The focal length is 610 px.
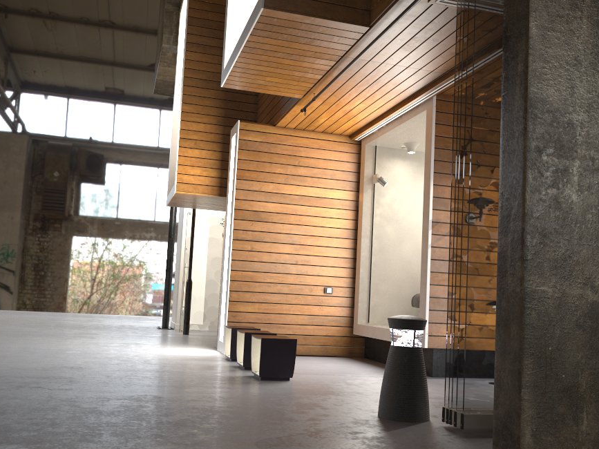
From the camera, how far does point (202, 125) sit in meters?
9.22

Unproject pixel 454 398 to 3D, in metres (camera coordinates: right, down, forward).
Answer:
(0.99, 1.11, 3.89)

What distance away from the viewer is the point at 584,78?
85.6 inches

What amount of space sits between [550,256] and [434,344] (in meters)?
4.54

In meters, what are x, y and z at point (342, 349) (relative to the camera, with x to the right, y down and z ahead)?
(0.58, 1.69, 8.27)

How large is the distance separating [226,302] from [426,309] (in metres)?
2.71

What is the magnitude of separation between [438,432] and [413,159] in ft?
17.9

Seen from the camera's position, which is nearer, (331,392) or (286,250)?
(331,392)

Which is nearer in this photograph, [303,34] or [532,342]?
[532,342]

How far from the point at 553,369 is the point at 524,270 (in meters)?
0.34

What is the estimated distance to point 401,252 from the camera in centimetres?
846

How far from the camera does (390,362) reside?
4148 millimetres

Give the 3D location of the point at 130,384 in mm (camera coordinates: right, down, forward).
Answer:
(-1376, 1305, 4929)

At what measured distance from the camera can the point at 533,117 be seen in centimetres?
210

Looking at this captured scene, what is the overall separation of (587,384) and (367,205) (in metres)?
6.38

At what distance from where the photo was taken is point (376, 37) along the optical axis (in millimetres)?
5234

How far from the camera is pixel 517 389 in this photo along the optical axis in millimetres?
2000

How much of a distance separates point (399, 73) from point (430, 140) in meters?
0.86

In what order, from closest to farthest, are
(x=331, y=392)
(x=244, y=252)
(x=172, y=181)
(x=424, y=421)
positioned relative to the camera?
(x=424, y=421) → (x=331, y=392) → (x=244, y=252) → (x=172, y=181)

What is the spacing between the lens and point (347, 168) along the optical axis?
28.1 feet

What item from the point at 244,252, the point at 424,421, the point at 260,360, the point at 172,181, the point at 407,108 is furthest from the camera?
the point at 172,181

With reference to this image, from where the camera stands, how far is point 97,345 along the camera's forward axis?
812 cm

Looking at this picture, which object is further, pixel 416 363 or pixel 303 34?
pixel 303 34
